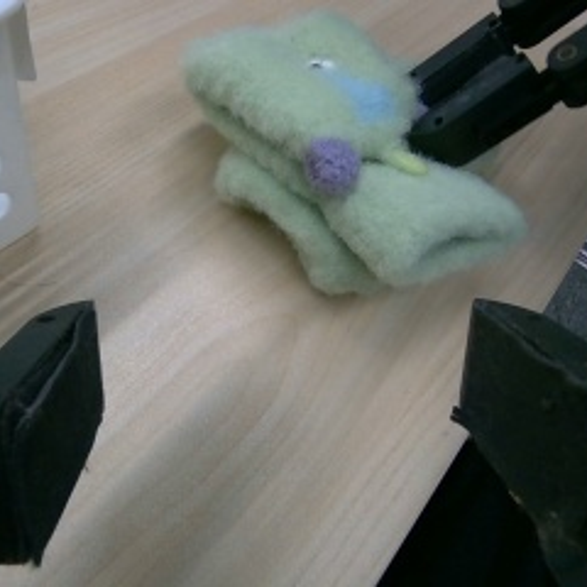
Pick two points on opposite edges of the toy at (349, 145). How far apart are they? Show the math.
Physical size ≈ 6.4 cm
Edges: (263, 214), (416, 93)
Size in the image = √((416 − 263)² + (214 − 93)²) = 195 px
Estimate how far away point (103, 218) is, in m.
0.18
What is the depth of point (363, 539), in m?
0.14
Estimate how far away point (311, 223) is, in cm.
16.2
